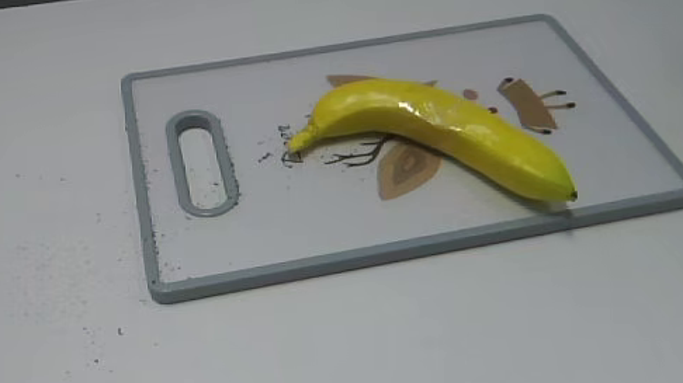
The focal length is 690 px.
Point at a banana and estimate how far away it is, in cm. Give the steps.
Position in the image: (444, 124)
Opposite edges: (314, 109), (563, 160)
Apparent size = √((563 − 314)² + (160 − 109)²) = 254 px
Actual size ≈ 16.0 cm
Distance from the camera = focal length × actual size / apparent size = 690 × 16.0 / 254 = 43.5 cm
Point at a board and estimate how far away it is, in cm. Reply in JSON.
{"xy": [246, 247], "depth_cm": 41.7}
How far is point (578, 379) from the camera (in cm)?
36.1
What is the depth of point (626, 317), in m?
0.384
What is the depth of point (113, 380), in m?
0.368
